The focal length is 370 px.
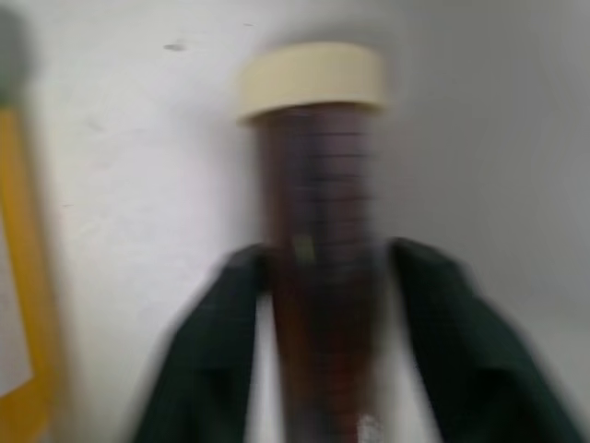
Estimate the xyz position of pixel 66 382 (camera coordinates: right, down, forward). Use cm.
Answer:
(-7.2, 5.2, 11.6)

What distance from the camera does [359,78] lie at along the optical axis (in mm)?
76

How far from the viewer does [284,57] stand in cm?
7.3

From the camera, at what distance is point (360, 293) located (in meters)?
0.08

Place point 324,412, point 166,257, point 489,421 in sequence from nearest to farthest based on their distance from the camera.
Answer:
point 489,421
point 324,412
point 166,257

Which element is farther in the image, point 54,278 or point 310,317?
point 54,278

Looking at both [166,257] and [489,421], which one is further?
[166,257]

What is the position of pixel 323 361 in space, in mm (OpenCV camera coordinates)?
(7, 32, 82)

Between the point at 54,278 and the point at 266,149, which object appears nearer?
the point at 266,149

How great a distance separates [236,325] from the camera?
0.07 m

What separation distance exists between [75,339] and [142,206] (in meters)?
0.05

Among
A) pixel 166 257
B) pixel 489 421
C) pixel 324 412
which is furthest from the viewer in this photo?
pixel 166 257

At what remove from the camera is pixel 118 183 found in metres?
0.11

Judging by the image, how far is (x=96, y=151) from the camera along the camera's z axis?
0.11m

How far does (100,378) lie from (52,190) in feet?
0.20

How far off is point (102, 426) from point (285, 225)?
0.10 metres

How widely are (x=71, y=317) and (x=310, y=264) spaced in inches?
3.31

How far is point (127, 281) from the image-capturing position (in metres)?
0.11

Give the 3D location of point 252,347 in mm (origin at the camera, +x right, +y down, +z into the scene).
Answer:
(-8, 26, 75)

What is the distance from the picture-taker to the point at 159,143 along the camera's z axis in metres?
0.10

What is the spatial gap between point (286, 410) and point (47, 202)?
9.2 cm

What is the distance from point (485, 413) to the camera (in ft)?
0.20
